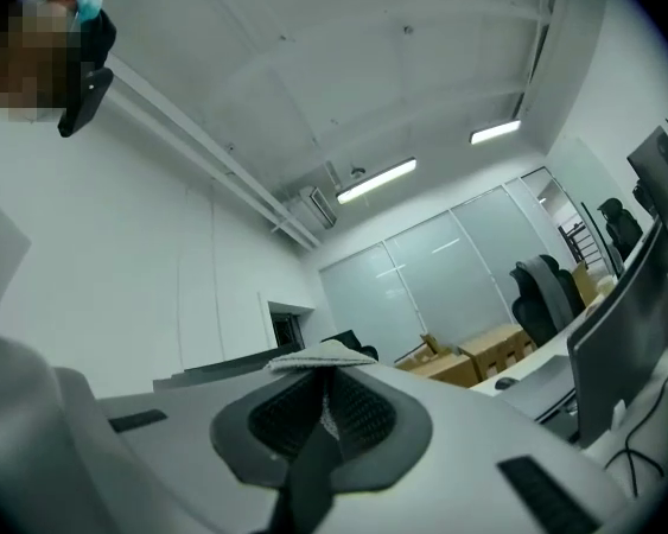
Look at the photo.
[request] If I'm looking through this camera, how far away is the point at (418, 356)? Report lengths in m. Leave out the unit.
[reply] 2.020
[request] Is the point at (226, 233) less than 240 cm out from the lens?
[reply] Yes.
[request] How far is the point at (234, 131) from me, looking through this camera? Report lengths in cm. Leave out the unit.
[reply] 168.5
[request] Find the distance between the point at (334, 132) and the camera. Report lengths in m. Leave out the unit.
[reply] 2.207
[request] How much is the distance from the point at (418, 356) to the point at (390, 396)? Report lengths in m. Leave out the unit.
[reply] 2.464
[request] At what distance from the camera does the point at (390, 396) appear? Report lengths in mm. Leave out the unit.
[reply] 61
